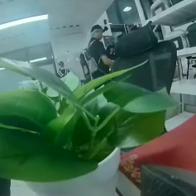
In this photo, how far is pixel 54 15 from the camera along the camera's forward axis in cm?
338.8

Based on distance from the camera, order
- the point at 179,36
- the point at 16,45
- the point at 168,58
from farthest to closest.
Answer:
the point at 16,45, the point at 179,36, the point at 168,58

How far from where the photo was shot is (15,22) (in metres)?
2.439

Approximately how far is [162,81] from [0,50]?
525.4 centimetres

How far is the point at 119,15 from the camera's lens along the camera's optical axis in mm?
6117

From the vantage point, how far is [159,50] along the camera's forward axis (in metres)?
0.664

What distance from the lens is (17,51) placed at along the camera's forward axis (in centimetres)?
405.1

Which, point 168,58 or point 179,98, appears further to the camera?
point 179,98

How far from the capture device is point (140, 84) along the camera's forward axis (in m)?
0.790

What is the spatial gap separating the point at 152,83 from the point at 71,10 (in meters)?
3.887

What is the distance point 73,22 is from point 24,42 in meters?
2.017

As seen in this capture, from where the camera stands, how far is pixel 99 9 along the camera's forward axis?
12.563ft

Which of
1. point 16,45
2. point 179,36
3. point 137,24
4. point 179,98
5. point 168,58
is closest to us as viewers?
point 168,58

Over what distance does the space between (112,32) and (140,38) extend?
19.540ft

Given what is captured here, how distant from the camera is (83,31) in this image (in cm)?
507.3

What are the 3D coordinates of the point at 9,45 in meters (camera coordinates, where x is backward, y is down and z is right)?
(-3.816, -2.072, -3.204)

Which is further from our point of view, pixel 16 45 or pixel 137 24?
pixel 137 24

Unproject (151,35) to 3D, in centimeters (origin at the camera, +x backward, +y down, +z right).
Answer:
(-66.0, -34.1, 30.4)

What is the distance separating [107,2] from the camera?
3.445 metres

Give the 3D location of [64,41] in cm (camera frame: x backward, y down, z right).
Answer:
(-472.2, -227.3, -124.7)

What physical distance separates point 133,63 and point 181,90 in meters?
0.973

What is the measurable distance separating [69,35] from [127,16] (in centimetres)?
378.5
